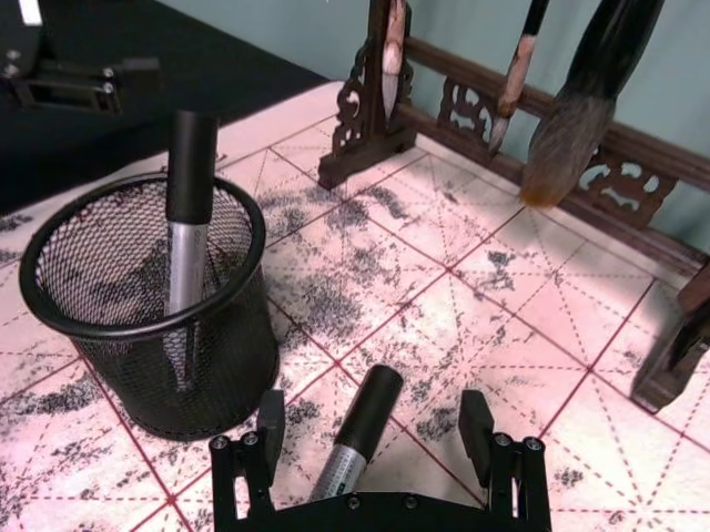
Question: How much distance separates the camera from the spot at pixel x=600, y=115? Give it in inches.
Answer: 7.7

Question: Let me know the depth of the spot at pixel x=584, y=213. Give it in inches.
Answer: 9.6

Question: Is the spot at pixel x=472, y=328 farther from the camera than the spot at pixel x=539, y=261, or is it the other way around?
Answer: spot at pixel x=539, y=261

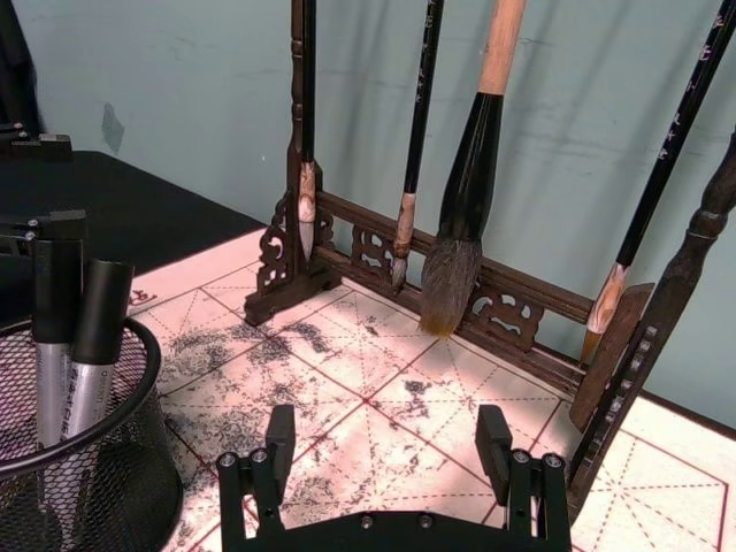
Question: How much distance separates the camera from the spot at pixel x=573, y=300? Give it in inches.
Answer: 9.1

Question: Let me know the depth of the spot at pixel x=104, y=66. Give it in inches.
Answer: 24.5

Question: Is the spot at pixel x=377, y=178 farther from the camera than the spot at pixel x=213, y=359, or is it the other way around?
Answer: spot at pixel x=377, y=178

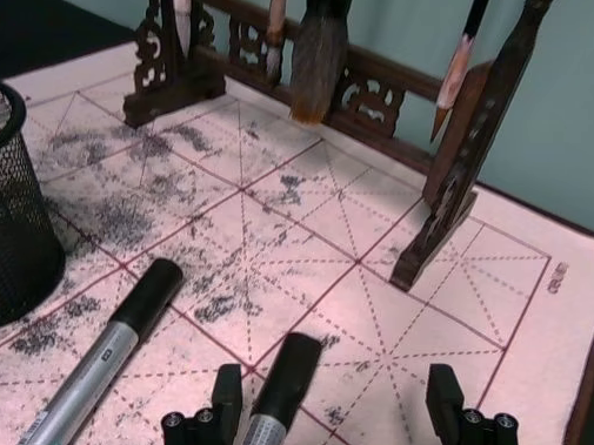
Question: How much distance separates the camera from the spot at pixel x=97, y=202? Give it in inches.
Answer: 12.0

Question: Let me know the depth of the spot at pixel x=405, y=262. Give it in inches.
Answer: 10.5

Question: Is the spot at pixel x=588, y=419 farther from the camera than the spot at pixel x=540, y=209, or is it the other way around?
Answer: spot at pixel x=540, y=209

